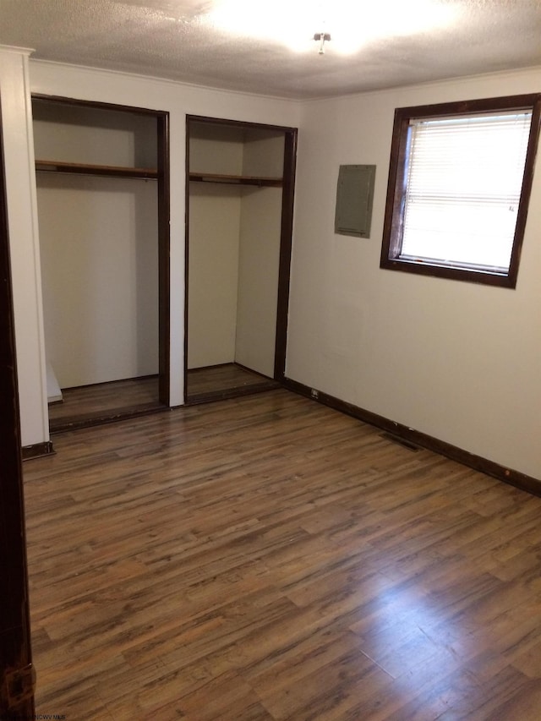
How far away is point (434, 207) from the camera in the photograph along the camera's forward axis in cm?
406

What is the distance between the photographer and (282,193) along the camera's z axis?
5152 millimetres

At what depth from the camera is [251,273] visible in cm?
573

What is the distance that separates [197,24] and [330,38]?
25.2 inches

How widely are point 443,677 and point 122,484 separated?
2.11 m

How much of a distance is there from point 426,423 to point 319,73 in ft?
8.20

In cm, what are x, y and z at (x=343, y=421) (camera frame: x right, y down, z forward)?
(59, 49, 473)

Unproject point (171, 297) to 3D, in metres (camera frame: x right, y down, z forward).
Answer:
(-0.78, -0.49, 4.59)

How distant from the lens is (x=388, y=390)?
4.52 metres

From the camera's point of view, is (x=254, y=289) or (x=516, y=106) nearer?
(x=516, y=106)

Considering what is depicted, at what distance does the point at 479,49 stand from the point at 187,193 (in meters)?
2.30

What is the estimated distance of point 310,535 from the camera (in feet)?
10.2

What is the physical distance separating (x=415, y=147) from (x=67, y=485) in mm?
3254

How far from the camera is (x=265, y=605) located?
2.55 m

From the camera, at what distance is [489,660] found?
2.30 meters

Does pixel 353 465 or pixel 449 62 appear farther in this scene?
pixel 353 465

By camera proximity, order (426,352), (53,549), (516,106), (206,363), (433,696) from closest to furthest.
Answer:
(433,696) → (53,549) → (516,106) → (426,352) → (206,363)

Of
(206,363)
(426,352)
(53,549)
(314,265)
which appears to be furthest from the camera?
(206,363)

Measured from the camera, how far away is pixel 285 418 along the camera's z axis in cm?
474

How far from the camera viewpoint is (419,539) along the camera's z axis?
3111mm

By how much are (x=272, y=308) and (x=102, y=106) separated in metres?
2.30

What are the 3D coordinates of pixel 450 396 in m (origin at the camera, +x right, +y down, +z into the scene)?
(1.26, 0.25, 4.07)
